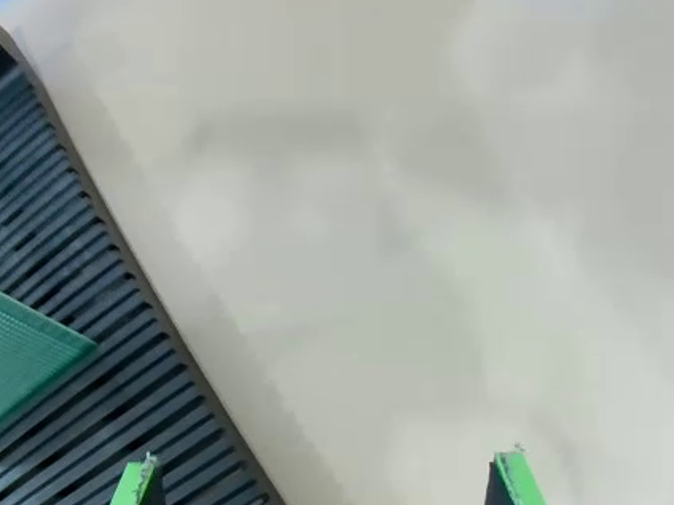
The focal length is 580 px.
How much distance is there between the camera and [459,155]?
0.267 metres

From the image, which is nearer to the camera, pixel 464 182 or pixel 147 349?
pixel 147 349

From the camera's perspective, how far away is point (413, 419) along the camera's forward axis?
240mm

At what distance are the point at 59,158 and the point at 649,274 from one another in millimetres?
289

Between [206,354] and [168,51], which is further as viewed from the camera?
[168,51]

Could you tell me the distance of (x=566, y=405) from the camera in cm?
23.6

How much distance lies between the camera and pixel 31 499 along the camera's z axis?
222mm

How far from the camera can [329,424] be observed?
0.243 meters

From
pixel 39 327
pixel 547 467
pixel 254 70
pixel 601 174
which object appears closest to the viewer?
pixel 39 327

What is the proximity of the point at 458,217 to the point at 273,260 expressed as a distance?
0.284 ft

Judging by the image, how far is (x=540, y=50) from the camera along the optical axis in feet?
0.912

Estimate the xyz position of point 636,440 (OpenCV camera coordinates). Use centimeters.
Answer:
(13.7, 8.3, 22.9)

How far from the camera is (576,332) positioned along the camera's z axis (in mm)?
243

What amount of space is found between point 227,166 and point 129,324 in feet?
0.292

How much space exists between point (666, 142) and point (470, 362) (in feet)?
0.508

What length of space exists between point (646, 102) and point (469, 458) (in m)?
0.201

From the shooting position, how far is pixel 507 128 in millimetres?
269

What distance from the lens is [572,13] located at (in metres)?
0.283

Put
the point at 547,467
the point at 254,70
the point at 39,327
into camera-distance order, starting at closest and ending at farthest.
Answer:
the point at 39,327 < the point at 547,467 < the point at 254,70

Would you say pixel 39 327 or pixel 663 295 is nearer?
pixel 39 327

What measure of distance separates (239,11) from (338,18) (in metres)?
0.055

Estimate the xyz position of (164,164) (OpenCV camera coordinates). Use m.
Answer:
(-0.085, -0.045, 0.278)

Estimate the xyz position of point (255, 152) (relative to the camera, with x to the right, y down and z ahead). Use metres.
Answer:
(-0.039, -0.049, 0.276)
